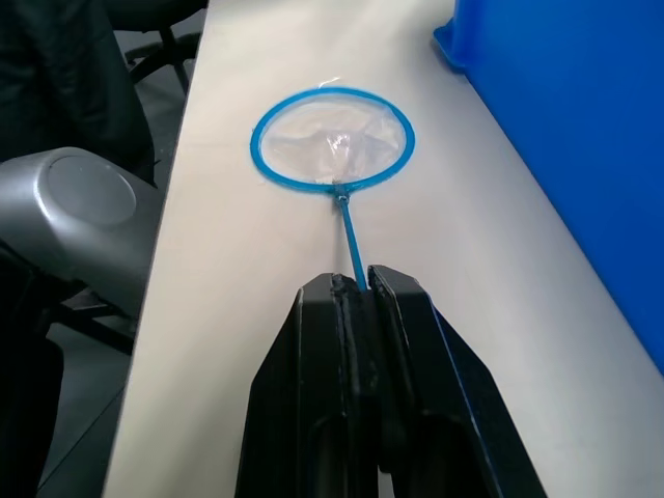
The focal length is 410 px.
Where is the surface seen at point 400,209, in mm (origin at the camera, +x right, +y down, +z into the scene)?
(26, -14, 152)

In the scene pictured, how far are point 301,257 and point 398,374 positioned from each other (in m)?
0.084

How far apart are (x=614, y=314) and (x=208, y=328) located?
0.405 feet

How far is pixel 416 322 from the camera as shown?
67 mm

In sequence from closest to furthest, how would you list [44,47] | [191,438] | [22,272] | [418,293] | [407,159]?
[418,293] < [191,438] < [407,159] < [22,272] < [44,47]

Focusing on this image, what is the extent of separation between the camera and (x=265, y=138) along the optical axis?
0.187 metres

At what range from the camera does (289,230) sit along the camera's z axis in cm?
14.8

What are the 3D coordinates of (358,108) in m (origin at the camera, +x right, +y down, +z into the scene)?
(0.013, -0.065, 0.193)

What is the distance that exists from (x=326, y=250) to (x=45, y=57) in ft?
2.067

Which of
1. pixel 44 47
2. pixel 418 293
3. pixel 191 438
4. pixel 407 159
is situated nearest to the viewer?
pixel 418 293

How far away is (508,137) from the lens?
18.0cm

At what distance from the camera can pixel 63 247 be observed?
278mm

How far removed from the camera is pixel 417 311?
0.069 metres

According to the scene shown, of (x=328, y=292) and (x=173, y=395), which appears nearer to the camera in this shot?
(x=328, y=292)

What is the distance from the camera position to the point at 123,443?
0.360 feet

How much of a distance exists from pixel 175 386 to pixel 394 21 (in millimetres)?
251

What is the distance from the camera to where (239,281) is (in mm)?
138

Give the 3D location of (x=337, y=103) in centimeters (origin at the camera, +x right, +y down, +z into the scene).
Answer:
(0.3, -6.9, 19.8)

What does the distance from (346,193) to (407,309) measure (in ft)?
0.312

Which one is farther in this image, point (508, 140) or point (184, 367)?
point (508, 140)

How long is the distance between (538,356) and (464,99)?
129 mm

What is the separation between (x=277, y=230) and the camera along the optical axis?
0.490 ft

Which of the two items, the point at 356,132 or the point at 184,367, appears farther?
the point at 356,132
